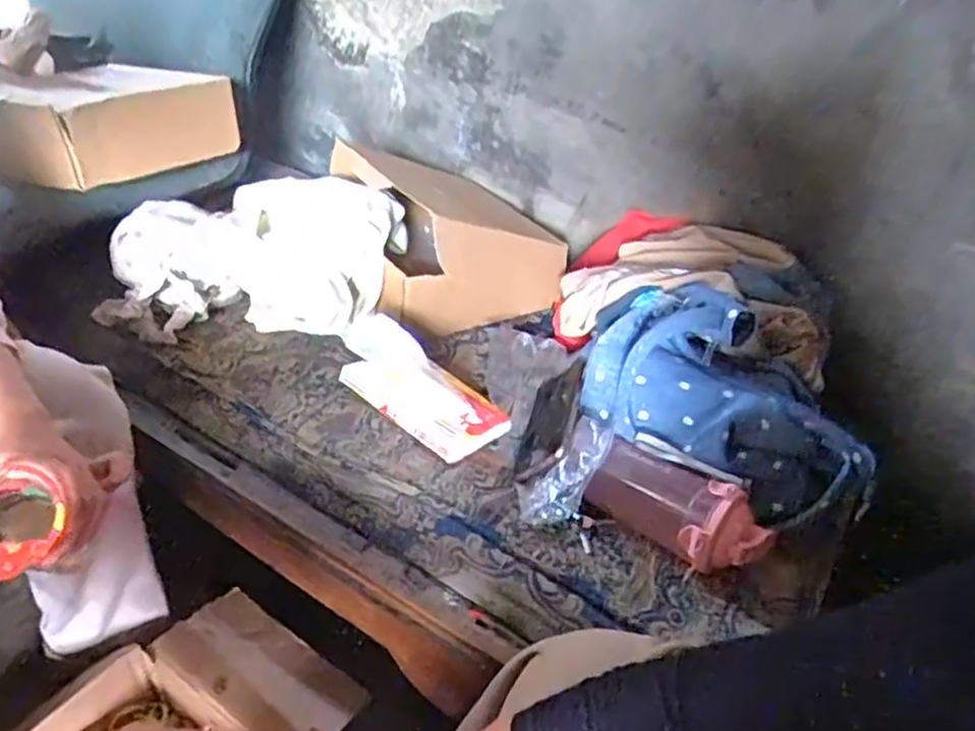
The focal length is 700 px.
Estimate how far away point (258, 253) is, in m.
0.83
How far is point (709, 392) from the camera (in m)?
0.67
